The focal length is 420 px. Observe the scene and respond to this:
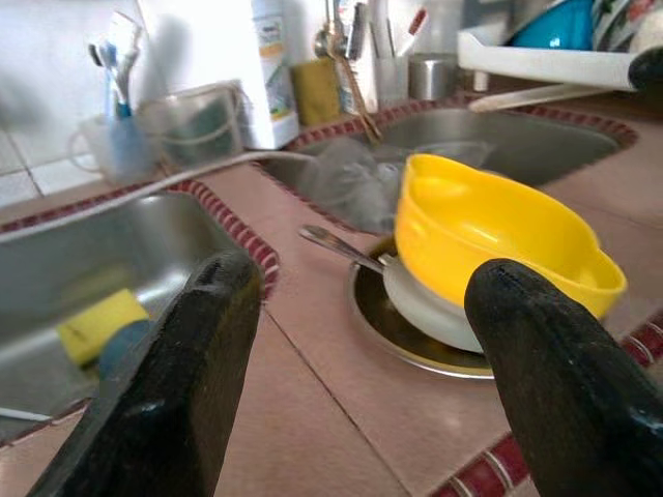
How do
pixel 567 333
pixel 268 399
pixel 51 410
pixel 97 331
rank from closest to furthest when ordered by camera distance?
pixel 567 333
pixel 268 399
pixel 51 410
pixel 97 331

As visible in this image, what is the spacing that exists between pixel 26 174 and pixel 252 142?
0.929 feet

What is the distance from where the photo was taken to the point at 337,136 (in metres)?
0.638

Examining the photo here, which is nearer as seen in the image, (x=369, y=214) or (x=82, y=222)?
(x=82, y=222)

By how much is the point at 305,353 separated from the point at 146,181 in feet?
1.252

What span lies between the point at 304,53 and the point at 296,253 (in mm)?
427

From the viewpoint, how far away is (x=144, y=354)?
0.063m

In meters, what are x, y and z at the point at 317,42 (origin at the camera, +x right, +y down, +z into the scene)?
(-0.026, -0.319, 0.646)

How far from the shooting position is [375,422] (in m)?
0.212

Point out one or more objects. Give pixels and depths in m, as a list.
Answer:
- spoon (338,246): 0.291 m
- pale bowl (436,312): 0.235 m

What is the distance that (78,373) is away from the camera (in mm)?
480

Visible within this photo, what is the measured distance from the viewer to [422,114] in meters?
0.703

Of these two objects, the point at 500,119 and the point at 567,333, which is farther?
the point at 500,119

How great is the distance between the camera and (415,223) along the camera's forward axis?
220 mm

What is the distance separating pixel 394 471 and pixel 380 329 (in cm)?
7.6

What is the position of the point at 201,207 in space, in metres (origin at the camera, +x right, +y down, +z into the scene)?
(-0.154, -0.046, 0.483)

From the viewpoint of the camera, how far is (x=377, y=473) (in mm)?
190

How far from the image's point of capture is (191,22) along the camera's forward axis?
0.549m
